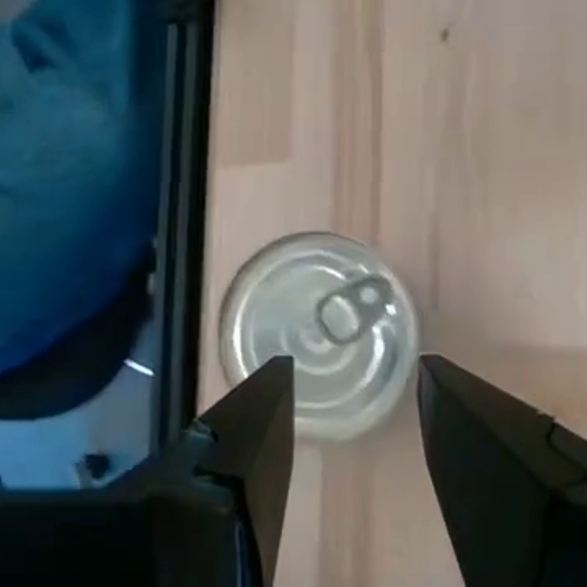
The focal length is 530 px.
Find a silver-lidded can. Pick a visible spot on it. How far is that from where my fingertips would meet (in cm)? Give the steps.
Where the fingertips would meet: at (361, 384), depth: about 10.9 cm
Silver-lidded can: at (320, 308), depth: about 20.9 cm
Forward = object depth - fingertip depth = 20.9 - 10.9 = 10.0 cm
Right of the fingertips: about -0.6 cm
Down from the fingertips: about -1.2 cm
Straight-line distance = sqrt(forward^2 + right^2 + down^2) = sqrt(10.0^2 + (-0.6)^2 + (-1.2)^2) = 10.1 cm
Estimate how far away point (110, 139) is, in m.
0.327
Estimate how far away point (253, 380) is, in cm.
9.1
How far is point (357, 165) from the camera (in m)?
0.256
